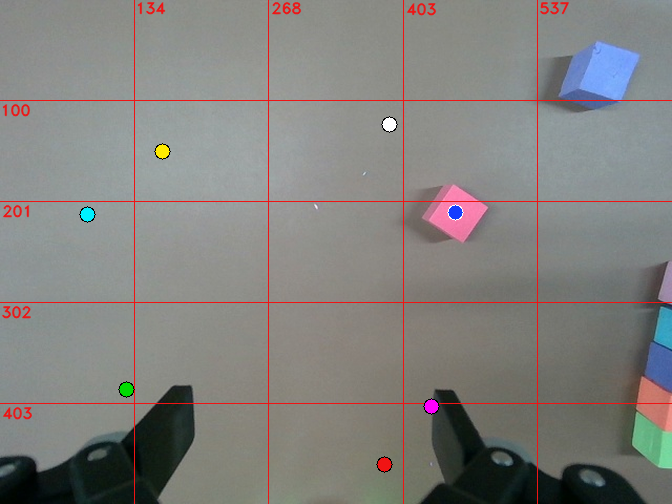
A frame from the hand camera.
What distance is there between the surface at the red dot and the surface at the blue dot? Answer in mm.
~448 mm

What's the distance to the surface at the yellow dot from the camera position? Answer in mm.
~624 mm

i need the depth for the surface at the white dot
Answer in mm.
~609 mm

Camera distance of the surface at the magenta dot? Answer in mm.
~678 mm

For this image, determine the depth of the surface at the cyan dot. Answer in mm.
~643 mm

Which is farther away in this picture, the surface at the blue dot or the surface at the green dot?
the surface at the green dot

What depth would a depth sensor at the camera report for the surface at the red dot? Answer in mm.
~697 mm

